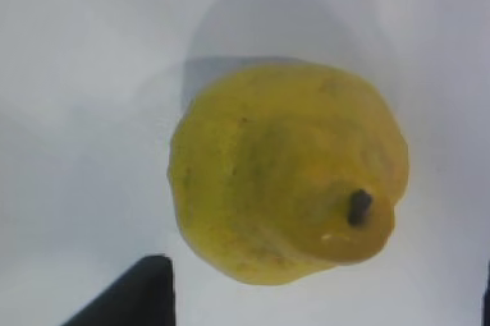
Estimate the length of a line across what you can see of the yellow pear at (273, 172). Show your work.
Real span ≈ 7.2 cm
Opposite edges: (174, 201), (402, 136)
Span in pixels = √((402 - 174)² + (201 - 136)²) = 237 px
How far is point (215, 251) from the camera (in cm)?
17.9
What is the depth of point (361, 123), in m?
0.17
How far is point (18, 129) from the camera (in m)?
0.22
